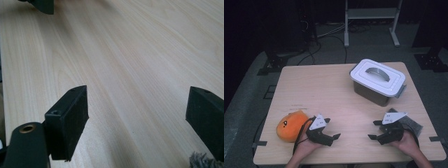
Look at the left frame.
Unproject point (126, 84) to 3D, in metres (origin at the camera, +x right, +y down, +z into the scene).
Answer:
(0.016, 0.000, 0.166)

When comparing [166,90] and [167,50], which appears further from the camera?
[167,50]

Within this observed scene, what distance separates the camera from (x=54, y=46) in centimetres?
21.8

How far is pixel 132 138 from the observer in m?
0.134

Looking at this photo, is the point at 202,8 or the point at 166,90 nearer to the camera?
the point at 166,90

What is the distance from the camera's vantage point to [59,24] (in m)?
0.246

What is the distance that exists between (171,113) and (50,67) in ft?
0.499

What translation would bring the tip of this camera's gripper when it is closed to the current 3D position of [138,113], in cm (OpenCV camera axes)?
(1.0, 2.0, 3.5)

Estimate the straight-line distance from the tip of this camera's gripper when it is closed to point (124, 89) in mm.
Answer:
52

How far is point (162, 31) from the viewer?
0.675 ft

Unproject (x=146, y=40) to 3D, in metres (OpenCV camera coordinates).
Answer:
(0.047, -0.059, 0.201)

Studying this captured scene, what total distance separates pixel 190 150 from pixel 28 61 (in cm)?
21.3

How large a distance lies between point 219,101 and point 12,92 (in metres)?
0.201

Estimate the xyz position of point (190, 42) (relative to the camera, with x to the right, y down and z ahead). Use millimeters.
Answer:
(101, -53, 188)

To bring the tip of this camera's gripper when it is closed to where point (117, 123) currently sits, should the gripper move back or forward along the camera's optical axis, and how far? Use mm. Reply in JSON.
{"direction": "forward", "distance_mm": 32}

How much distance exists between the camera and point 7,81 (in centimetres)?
19.2

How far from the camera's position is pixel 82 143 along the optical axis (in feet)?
0.452

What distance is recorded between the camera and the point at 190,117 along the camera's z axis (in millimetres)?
93

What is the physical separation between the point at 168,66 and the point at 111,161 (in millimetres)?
117

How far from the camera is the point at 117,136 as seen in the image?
0.448ft

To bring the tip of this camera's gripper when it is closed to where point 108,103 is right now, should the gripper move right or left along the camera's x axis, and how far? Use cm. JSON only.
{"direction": "left", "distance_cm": 2.0}

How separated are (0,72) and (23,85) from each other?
4.016 feet

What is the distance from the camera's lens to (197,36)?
19.2 centimetres

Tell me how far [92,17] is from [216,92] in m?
0.206

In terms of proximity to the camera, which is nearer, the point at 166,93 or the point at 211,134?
the point at 211,134

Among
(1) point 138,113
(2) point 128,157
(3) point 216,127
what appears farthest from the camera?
(1) point 138,113

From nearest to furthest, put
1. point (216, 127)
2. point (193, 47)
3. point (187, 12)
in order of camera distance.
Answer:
point (216, 127) < point (193, 47) < point (187, 12)
